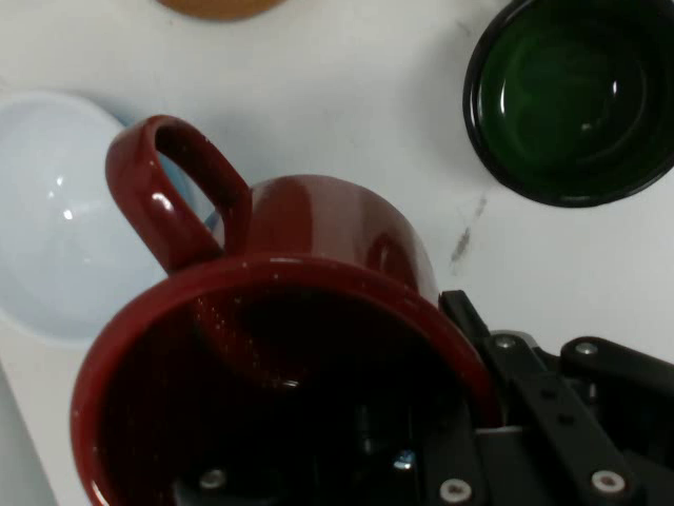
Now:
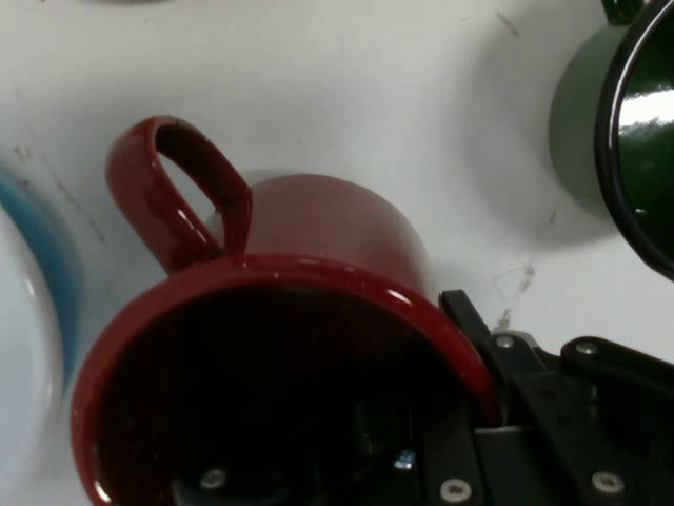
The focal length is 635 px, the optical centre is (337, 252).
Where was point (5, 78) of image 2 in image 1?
[149, 73]
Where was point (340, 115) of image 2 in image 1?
[352, 92]
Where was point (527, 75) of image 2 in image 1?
hidden
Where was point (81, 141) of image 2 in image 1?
[192, 112]
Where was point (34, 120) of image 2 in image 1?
[165, 99]
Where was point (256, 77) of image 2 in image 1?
[298, 68]
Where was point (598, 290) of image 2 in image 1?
[533, 216]
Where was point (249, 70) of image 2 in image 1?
[293, 64]
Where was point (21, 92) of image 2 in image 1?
[158, 81]
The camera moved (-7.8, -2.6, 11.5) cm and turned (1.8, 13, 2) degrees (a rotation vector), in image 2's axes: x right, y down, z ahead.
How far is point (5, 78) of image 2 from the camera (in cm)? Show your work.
Same point in image 1: (149, 73)
Lens distortion: small
Corrected for the turn = (149, 73) rotated by (-1.8, -13, -2) degrees = (-26, 87)
Shift in x = -26 − 5 = -31 px
Pixels from centre = -26 − 337 = -363 px
Depth = (focal length × move right − pixels from centre × move ahead) ÷ shift = (635 × (-7.8) − (-363) × 11.5) ÷ (-31) = (-4953 − (-4174.5)) ÷ (-31) = -778.5 ÷ (-31) = 25.1 cm
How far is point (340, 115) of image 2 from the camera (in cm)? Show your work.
Same point in image 1: (352, 92)
Lens distortion: small
Corrected for the turn = (352, 92) rotated by (-1.8, -13, -2) degrees = (201, 112)
Shift in x = 201 − 340 = -139 px
Pixels from centre = 201 − 337 = -136 px
Depth = (focal length × move right − pixels from centre × move ahead) ÷ shift = (635 × (-7.8) − (-136) × 11.5) ÷ (-139) = (-4953 − (-1564)) ÷ (-139) = -3389 ÷ (-139) = 24.4 cm
